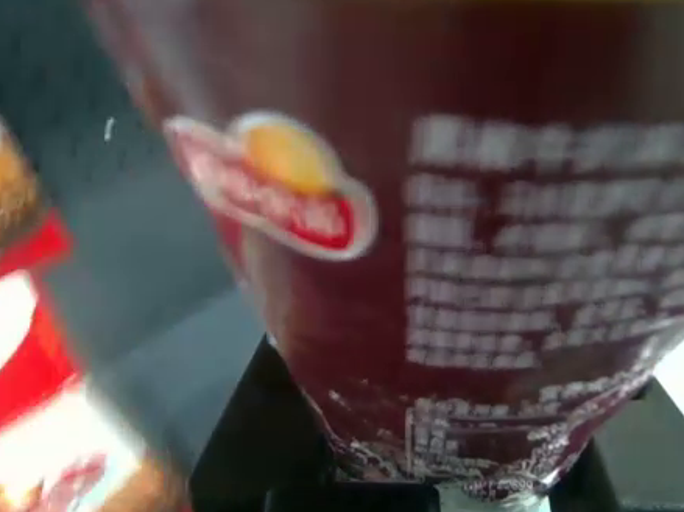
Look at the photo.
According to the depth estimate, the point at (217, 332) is 303 mm from the camera.
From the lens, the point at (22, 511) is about 232 mm away.
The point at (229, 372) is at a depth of 285 mm.
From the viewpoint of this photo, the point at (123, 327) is 300 mm away.
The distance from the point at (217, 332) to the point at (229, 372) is 29 mm.
